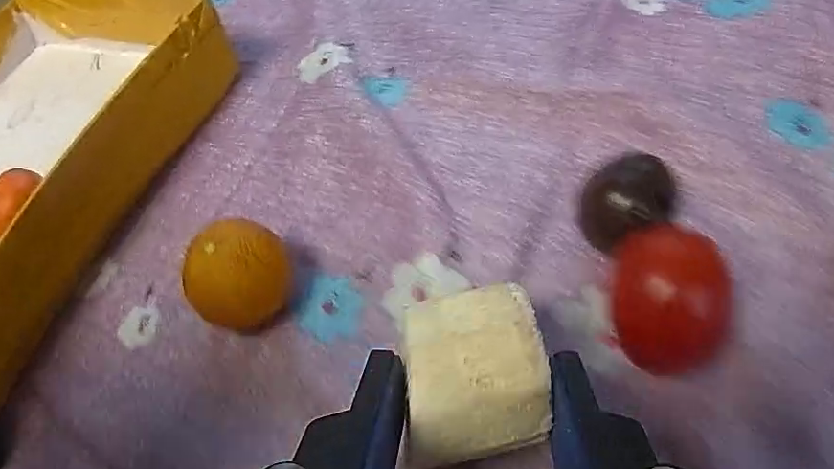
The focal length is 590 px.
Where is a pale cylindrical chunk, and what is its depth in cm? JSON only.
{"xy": [480, 382], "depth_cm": 10.4}
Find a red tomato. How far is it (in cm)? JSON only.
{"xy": [671, 292], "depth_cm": 11.5}
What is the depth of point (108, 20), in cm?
26.4
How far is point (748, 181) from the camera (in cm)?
15.4
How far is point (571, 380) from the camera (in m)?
0.105
